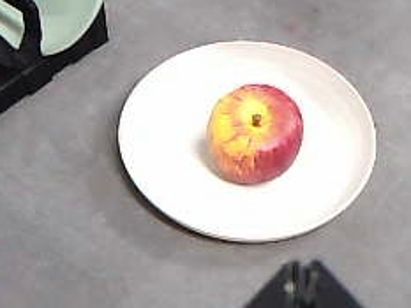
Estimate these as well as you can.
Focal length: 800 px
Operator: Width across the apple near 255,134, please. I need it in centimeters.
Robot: Approximately 7.2 centimeters.
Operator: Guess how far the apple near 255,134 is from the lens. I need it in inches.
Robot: Around 23.0 inches.
